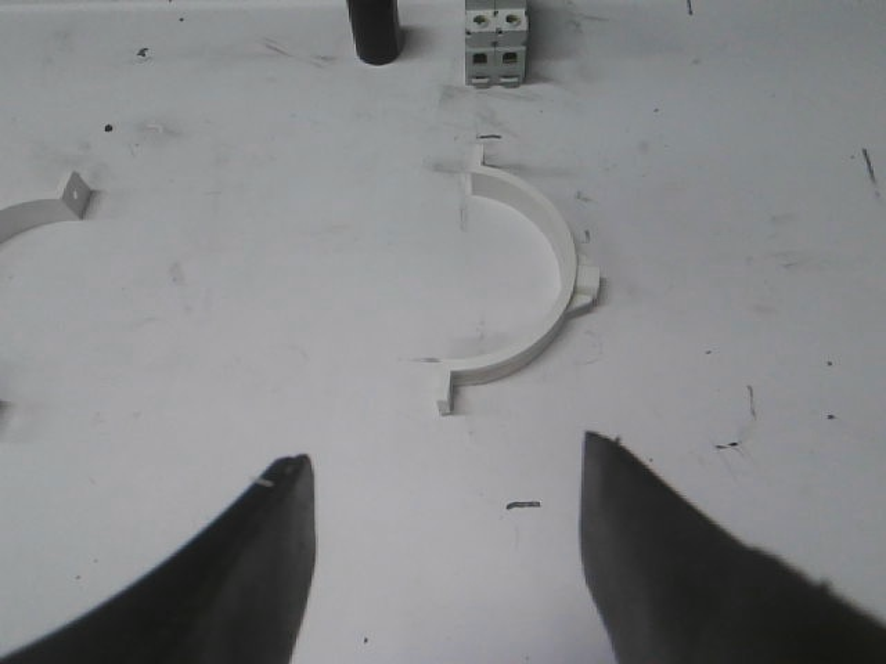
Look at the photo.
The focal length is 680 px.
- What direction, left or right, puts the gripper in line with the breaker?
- Going by the photo, right.
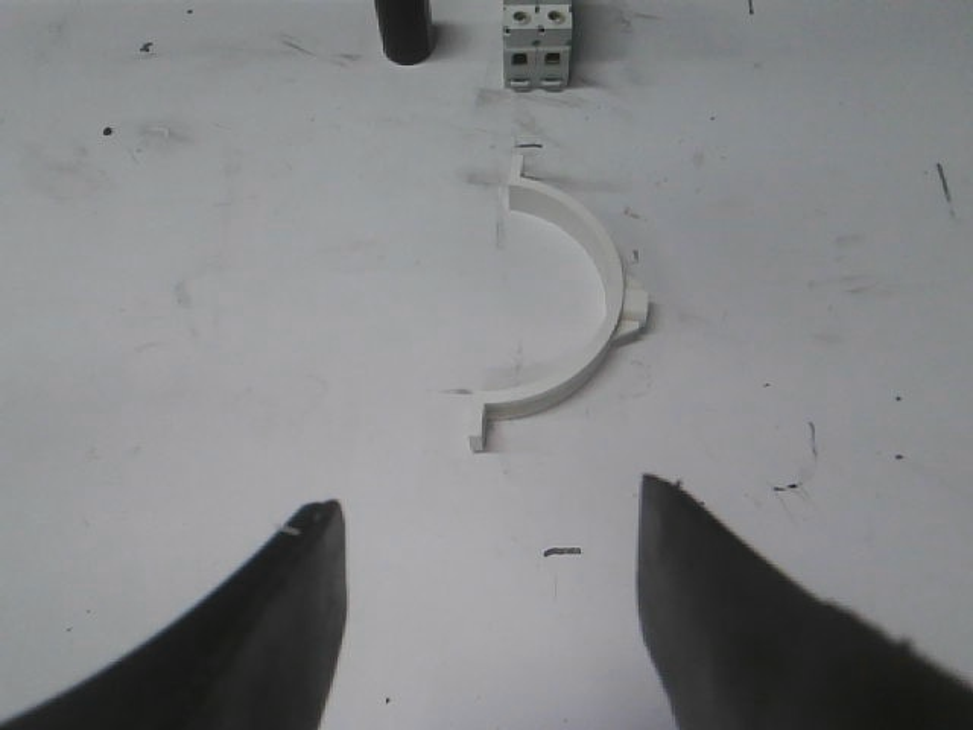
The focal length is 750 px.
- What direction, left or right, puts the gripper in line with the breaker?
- Going by the photo, right.
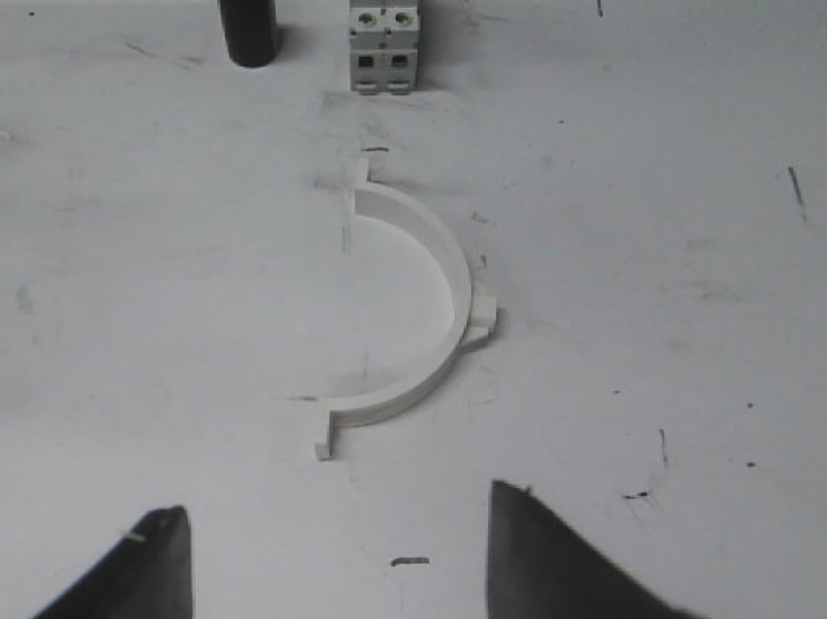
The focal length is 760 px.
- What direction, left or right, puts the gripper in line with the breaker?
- Going by the photo, right.
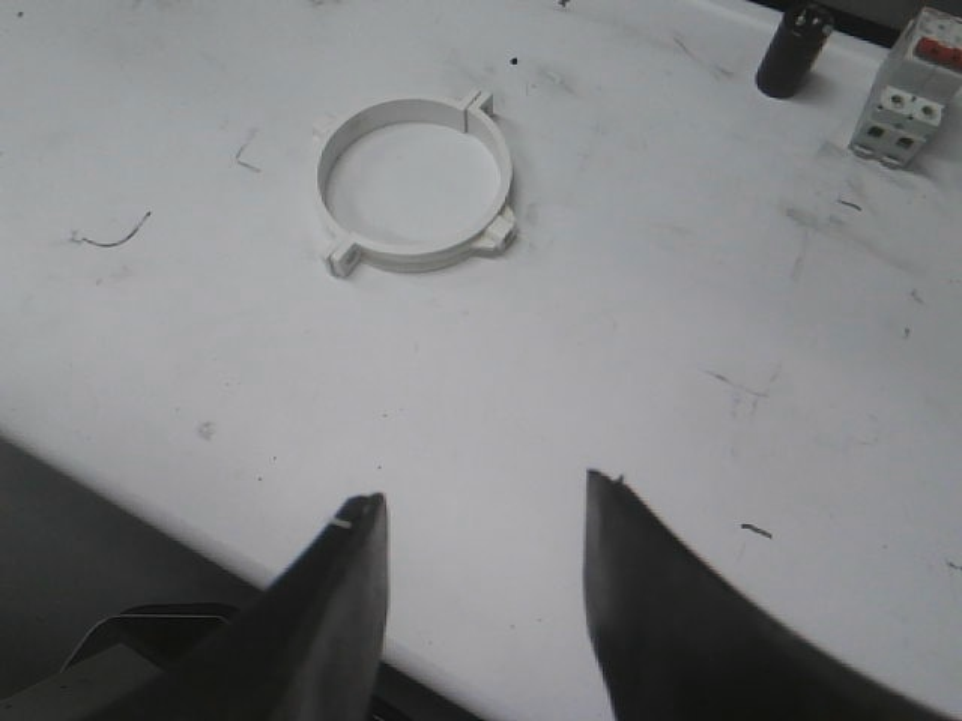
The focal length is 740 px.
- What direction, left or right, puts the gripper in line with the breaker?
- Going by the photo, right.
